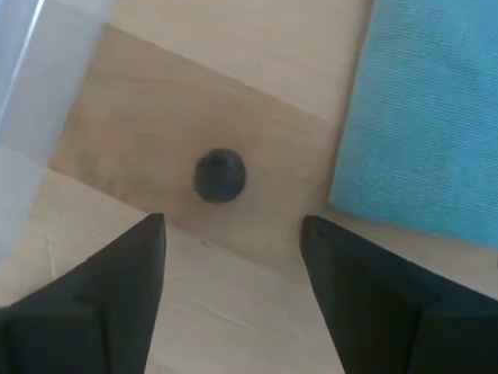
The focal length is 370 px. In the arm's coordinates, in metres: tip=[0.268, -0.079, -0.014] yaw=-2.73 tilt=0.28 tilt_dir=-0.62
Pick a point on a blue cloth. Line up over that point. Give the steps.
Blue cloth: at (462, 94)
Where the gripper would land: (242, 232)
Gap right in the picture ≈ 0.055 m
Gap up in the picture ≈ 0.039 m
Picture right, in the arm's axes = (cos(yaw), sin(yaw)) = (cos(-2.73), sin(-2.73)) = (-0.916, -0.400)
Picture up, in the arm's axes = (-sin(yaw), cos(yaw)) = (0.400, -0.916)
Move = gap right × picture right + gap up × picture up = 0.055 × (-0.916, -0.400) + 0.039 × (0.400, -0.916) = (-0.035, -0.058) m
Goal = tip + move = (0.268, -0.079) + (-0.035, -0.058) = (0.233, -0.137) m
Distance to move = √((-0.035)² + (-0.058)²) = 0.068 m
Already lined up (within 0.02 m)? 0.068 ≥ 0.02, so no
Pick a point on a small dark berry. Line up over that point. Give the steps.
Small dark berry: at (219, 177)
Where the gripper would land: (242, 232)
Gap right in the picture ≈ -0.006 m
Gap up in the picture ≈ 0.017 m
Picture right, in the arm's axes = (cos(yaw), sin(yaw)) = (cos(-2.73), sin(-2.73)) = (-0.916, -0.400)
Picture up, in the arm's axes = (-sin(yaw), cos(yaw)) = (0.400, -0.916)
Move = gap right × picture right + gap up × picture up = -0.006 × (-0.916, -0.400) + 0.017 × (0.400, -0.916) = (0.012, -0.013) m
Goal = tip + move = (0.268, -0.079) + (0.012, -0.013) = (0.280, -0.092) m
Distance to move = √(0.012² + (-0.013)²) = 0.018 m
Already lined up (within 0.02 m)? 0.018 < 0.02, so yes
